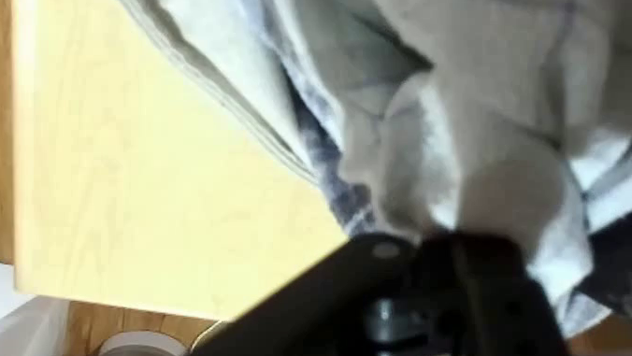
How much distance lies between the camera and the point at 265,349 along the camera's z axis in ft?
0.323

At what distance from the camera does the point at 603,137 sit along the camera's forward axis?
130 mm

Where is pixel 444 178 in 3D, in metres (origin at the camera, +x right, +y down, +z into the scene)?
(0.025, 0.000, 0.134)

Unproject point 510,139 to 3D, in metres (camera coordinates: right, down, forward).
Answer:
(0.038, -0.007, 0.130)

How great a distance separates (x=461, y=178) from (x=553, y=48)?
0.032 meters

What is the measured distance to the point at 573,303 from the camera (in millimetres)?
139

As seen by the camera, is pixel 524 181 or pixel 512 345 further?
pixel 524 181

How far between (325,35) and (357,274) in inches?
2.54

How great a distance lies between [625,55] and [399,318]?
69mm

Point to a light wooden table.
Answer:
(150, 212)

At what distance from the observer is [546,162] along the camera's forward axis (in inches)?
5.04

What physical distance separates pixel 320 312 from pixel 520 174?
49 millimetres

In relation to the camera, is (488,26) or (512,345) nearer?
(512,345)

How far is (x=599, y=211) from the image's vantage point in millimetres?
133

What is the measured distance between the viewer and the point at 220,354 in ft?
0.323

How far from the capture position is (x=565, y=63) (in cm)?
12.9

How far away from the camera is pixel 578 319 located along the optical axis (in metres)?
0.139
